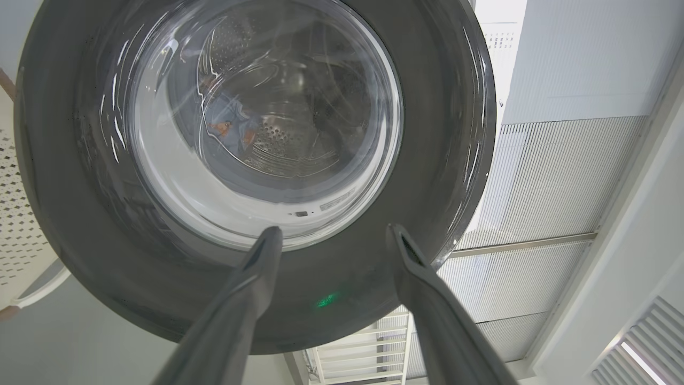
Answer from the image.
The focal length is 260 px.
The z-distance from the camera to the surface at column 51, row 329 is 41 centimeters.
